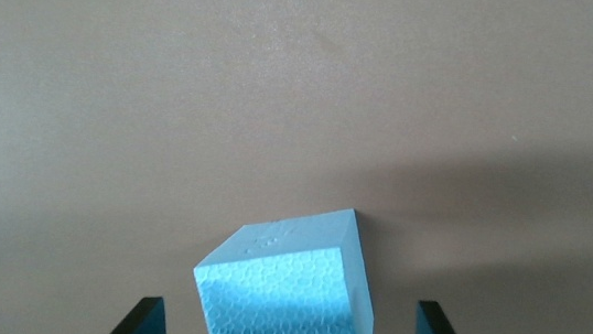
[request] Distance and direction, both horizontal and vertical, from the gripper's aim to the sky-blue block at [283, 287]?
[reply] Left: 0.3 cm, up: 1.6 cm
